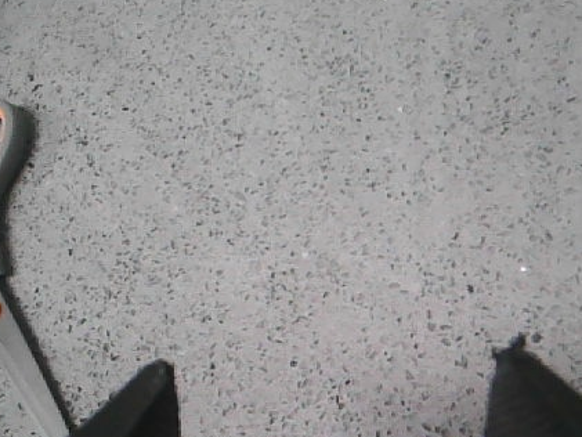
the spot at pixel column 120, row 43 depth (from camera)	35 cm.
foreground pick, the spot at pixel column 58, row 390 vs the spot at pixel column 422, row 390	The spot at pixel column 422, row 390.
depth reading for the spot at pixel column 307, row 56	31 cm.
measured distance the spot at pixel column 534, row 228 to the spot at pixel column 91, row 82	22 cm.
farther from camera (the spot at pixel column 35, row 349 vs the spot at pixel column 534, row 228)	The spot at pixel column 35, row 349.
the spot at pixel column 91, row 82 camera range	34 cm.
estimated 3D distance, the spot at pixel column 58, row 390 to the spot at pixel column 35, row 349	2 cm.
